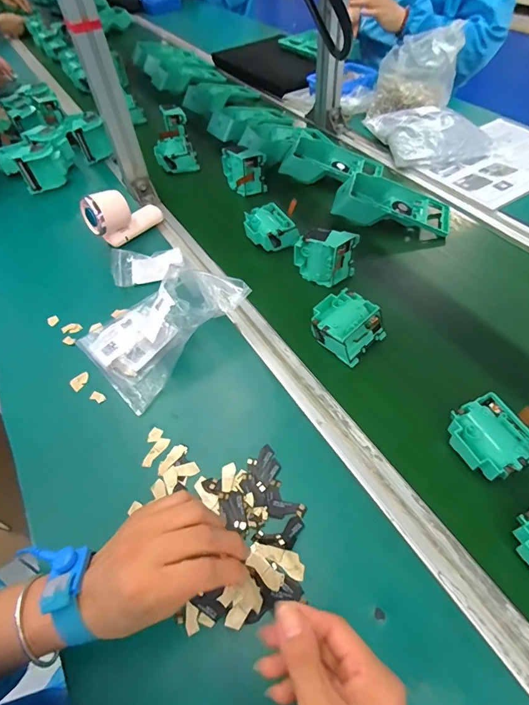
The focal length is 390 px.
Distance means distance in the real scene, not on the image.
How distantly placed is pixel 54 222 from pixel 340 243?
56.3 cm

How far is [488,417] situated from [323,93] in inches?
29.33

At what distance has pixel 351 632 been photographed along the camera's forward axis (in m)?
0.249

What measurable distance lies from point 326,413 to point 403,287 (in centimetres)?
25.5

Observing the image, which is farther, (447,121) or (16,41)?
(16,41)

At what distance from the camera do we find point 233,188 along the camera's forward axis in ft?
2.463

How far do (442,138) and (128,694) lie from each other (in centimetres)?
92.0

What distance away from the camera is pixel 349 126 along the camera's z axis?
0.855 metres

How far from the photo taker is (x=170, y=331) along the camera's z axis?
467 millimetres

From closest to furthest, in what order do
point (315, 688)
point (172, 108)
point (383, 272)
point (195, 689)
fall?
point (315, 688)
point (195, 689)
point (383, 272)
point (172, 108)

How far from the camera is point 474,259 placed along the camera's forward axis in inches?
23.82

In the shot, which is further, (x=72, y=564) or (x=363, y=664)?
(x=72, y=564)

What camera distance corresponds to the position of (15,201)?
78.8 cm

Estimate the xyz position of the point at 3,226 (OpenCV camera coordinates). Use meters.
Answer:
(-0.495, -0.239, 0.740)

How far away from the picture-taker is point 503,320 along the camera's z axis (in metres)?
0.545

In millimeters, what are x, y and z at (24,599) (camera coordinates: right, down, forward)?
(-171, 177, 280)

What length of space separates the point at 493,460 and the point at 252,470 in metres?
0.233

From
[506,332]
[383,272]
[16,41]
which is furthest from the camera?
[16,41]

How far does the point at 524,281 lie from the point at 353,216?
0.896 ft

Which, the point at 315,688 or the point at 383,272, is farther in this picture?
the point at 383,272

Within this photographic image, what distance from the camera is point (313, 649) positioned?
22.9cm

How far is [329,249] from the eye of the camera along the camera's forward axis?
20.74 inches

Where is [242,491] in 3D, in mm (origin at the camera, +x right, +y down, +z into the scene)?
(-23, 140, 394)
